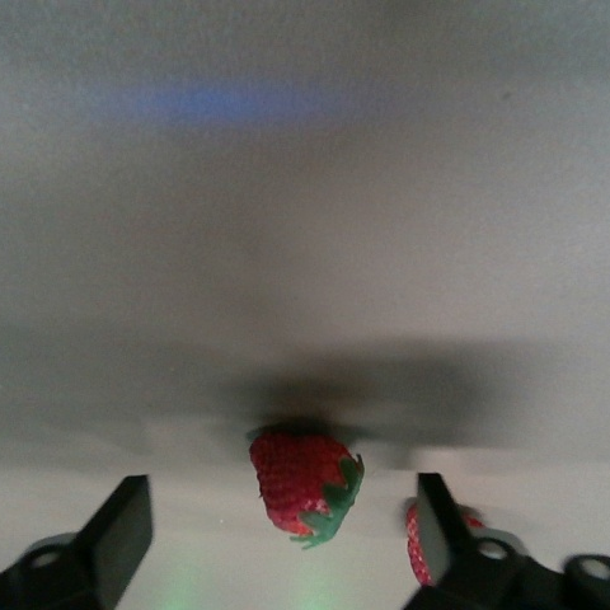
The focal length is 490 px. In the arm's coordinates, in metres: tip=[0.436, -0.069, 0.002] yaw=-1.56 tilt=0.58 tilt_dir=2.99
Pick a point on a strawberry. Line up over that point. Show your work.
Strawberry: at (309, 475)
Spot straight below the gripper: (284, 485)
Gap right in the picture ≈ 0.009 m
Gap up in the picture ≈ 0.021 m
Picture right, in the arm's axes = (cos(yaw), sin(yaw)) = (cos(-1.56), sin(-1.56)) = (0.011, -1.000)
Picture up, in the arm's axes = (-sin(yaw), cos(yaw)) = (1.000, 0.011)
Move = gap right × picture right + gap up × picture up = 0.009 × (0.011, -1.000) + 0.021 × (1.000, 0.011) = (0.021, -0.009) m
New position = tip + move = (0.436, -0.069) + (0.021, -0.009) = (0.457, -0.078) m
Length of the move = √(0.021² + (-0.009)²) = 0.023 m
Lined up to begin with (within 0.02 m)? 0.023 ≥ 0.02, so no
